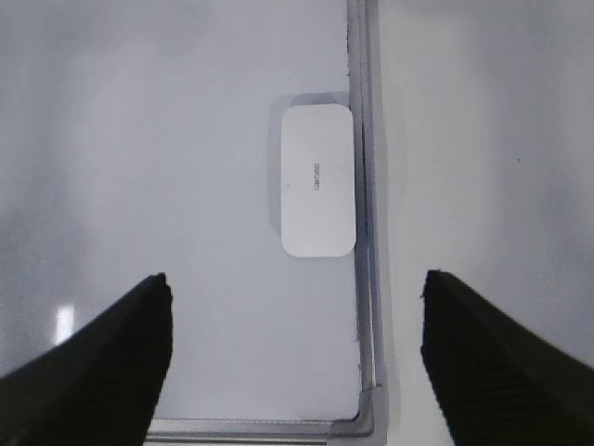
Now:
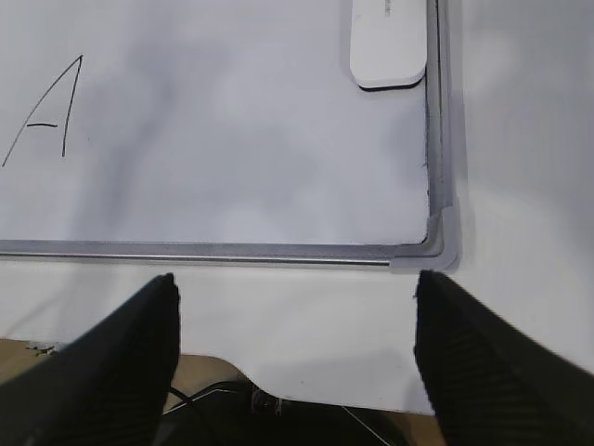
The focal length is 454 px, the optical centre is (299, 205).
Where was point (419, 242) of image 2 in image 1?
[352, 419]
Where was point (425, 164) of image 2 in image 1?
[356, 339]
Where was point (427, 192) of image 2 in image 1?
[358, 366]
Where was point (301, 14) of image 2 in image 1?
[228, 157]
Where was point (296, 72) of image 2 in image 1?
[228, 226]
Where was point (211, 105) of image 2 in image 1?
[141, 260]
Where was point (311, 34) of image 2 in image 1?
[240, 183]
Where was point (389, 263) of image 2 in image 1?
[326, 442]
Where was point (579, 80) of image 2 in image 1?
[486, 254]
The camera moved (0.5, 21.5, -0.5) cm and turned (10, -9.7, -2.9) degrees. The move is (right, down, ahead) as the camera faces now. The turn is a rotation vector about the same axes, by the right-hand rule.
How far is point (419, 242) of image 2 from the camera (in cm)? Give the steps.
Match in image 1: (352, 419)
Lens distortion: small
Corrected for the turn = (352, 419) rotated by (-10, 9.7, 2.9) degrees = (428, 541)
Disparity in y = 541 - 242 = 299 px
Pixels from centre = 541 - 205 = 336 px
Depth = (focal length * move down - pixels from centre * move ahead) / disparity = (454 * 21.5 - 336 * (-0.5)) / 299 = (9761 - (-168)) / 299 = 9929 / 299 = 33.2 cm
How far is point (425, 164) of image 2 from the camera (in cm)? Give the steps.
Match in image 1: (356, 339)
Lens distortion: small
Corrected for the turn = (356, 339) rotated by (-10, 9.7, 2.9) degrees = (434, 443)
Disparity in y = 443 - 164 = 279 px
Pixels from centre = 443 - 205 = 238 px
Depth = (focal length * move down - pixels from centre * move ahead) / disparity = (454 * 21.5 - 238 * (-0.5)) / 279 = (9761 - (-119)) / 279 = 9880 / 279 = 35.4 cm
